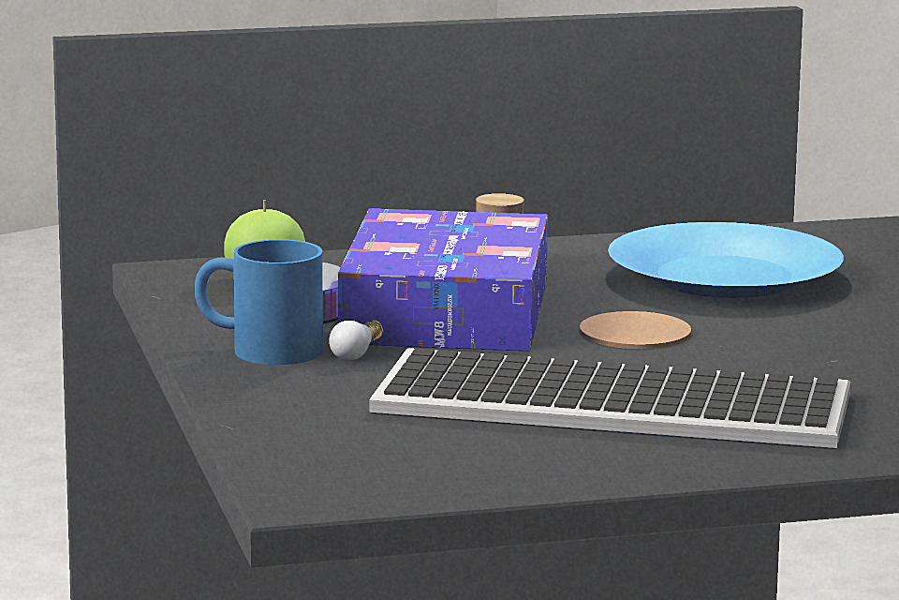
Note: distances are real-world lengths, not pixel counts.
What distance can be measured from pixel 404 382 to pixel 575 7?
4.407 meters

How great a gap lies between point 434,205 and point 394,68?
15.3cm

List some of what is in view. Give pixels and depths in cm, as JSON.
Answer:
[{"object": "bulb", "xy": [354, 338], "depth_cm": 233.0}, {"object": "mug", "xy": [272, 300], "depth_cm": 231.9}]

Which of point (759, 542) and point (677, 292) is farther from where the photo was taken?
point (759, 542)

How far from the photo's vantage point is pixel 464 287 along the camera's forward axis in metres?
2.364

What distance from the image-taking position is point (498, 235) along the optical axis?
248.2cm

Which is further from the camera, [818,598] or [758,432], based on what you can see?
[818,598]

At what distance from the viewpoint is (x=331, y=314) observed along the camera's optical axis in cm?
244.1

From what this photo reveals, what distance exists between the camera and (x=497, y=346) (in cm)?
237.6

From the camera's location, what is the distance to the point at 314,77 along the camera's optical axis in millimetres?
2935

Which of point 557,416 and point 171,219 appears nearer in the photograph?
point 557,416

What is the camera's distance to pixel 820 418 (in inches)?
85.33

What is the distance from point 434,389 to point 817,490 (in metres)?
0.323

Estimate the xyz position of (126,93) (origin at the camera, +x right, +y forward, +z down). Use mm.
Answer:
(-323, 2891, -207)

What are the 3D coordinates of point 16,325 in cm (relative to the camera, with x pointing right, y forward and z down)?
(-82.6, 550.7, 4.9)

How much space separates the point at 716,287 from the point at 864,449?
1.207 ft

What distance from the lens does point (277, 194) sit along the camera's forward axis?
2960 millimetres

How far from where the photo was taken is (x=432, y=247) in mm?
2446
